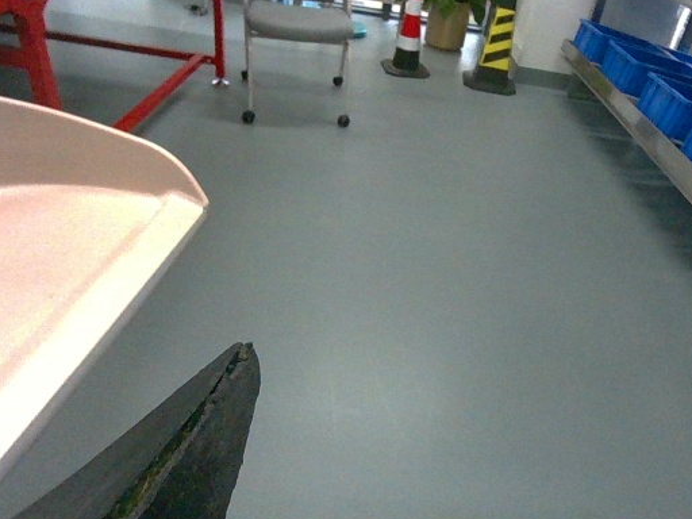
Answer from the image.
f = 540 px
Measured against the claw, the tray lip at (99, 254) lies left.
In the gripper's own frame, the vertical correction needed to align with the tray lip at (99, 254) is 7.2 cm down.
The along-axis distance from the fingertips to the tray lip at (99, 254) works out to 13.9 cm.
